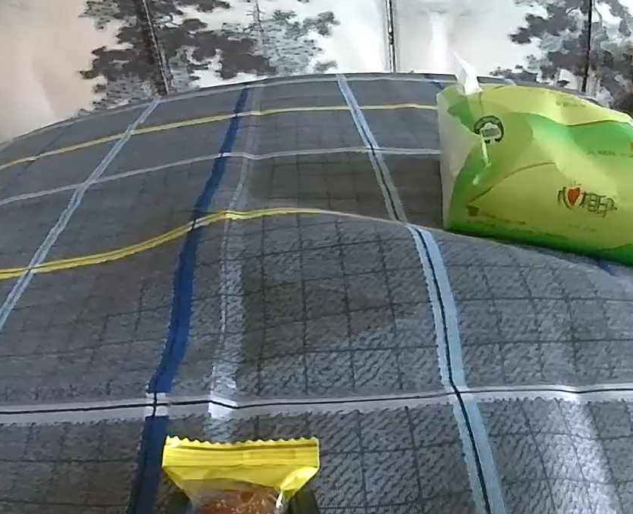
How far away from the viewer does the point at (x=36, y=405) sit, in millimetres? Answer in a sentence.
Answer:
The point at (x=36, y=405) sits 152 millimetres from the camera.
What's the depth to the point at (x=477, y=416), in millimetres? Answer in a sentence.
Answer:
In this image, the depth of the point at (x=477, y=416) is roughly 140 millimetres.
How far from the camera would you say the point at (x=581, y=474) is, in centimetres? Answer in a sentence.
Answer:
The point at (x=581, y=474) is at a depth of 11.9 centimetres.
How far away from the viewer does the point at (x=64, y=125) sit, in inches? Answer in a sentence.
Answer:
The camera sees the point at (x=64, y=125) at a depth of 19.9 inches.
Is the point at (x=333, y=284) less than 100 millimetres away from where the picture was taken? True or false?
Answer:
false
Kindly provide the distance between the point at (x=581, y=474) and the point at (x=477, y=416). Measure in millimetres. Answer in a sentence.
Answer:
The distance from the point at (x=581, y=474) to the point at (x=477, y=416) is 41 millimetres.
